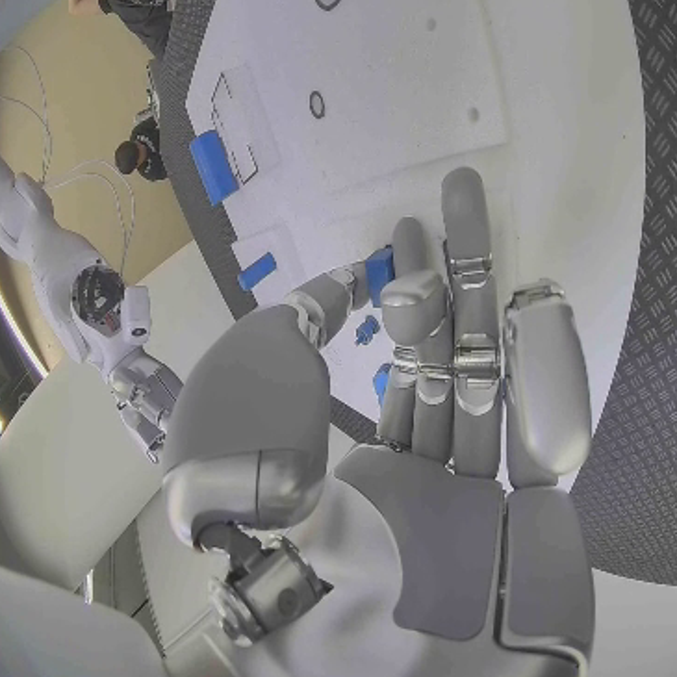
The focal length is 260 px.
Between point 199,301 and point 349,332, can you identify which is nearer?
point 349,332

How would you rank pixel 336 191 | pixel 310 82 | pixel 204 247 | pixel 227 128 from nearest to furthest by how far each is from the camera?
pixel 310 82
pixel 336 191
pixel 227 128
pixel 204 247

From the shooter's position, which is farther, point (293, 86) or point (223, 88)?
point (223, 88)

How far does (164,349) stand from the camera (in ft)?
4.107

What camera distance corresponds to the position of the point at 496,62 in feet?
0.165

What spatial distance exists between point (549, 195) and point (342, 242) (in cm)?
12.1

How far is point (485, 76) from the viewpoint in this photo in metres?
0.054

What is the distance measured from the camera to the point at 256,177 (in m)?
0.198

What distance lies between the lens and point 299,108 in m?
0.119

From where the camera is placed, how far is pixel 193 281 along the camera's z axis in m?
1.336

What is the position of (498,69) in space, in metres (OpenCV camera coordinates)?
(0.050, -0.070, 0.051)

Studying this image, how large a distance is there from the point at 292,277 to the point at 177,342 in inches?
55.57

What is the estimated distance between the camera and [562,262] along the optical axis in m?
0.070

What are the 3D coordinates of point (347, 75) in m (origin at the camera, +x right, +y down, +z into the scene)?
(0.001, -0.094, 0.087)

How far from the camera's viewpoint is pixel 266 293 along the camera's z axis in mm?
305

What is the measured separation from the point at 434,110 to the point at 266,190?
16.3 centimetres

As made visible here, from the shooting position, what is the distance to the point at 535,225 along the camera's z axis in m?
0.072

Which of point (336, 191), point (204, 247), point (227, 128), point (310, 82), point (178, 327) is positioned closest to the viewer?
point (310, 82)

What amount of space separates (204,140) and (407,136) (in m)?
0.213

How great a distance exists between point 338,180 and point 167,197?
6.873 ft

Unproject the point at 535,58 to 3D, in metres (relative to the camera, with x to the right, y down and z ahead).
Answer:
(0.059, -0.069, 0.042)
